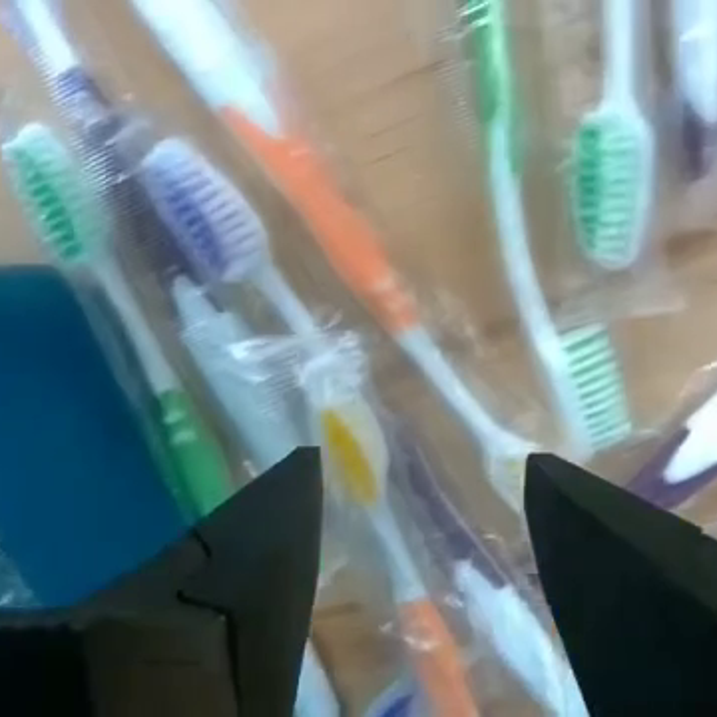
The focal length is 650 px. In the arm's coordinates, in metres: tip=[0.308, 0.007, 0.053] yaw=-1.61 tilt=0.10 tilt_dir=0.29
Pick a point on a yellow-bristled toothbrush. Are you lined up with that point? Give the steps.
Yellow-bristled toothbrush: pixel (351, 457)
Going straight down, the gripper lands at: (416, 399)
Gap right in the image ≈ -0.015 m
Gap up in the image ≈ -0.016 m
Image right, in the arm's axes = (cos(yaw), sin(yaw)) = (cos(-1.61), sin(-1.61)) = (-0.039, -0.999)
Image up, in the arm's axes = (-sin(yaw), cos(yaw)) = (0.999, -0.039)
Move = gap right · image right + gap up · image up = -0.015 · (-0.039, -0.999) + (-0.016) · (0.999, -0.039) = (-0.015, 0.016) m
New position = tip + move = (0.308, 0.007) + (-0.015, 0.016) = (0.293, 0.023) m
Distance to move = √((-0.015)² + 0.016²) = 0.022 m
Lined up (within 0.02 m)? 0.022 ≥ 0.02, so no
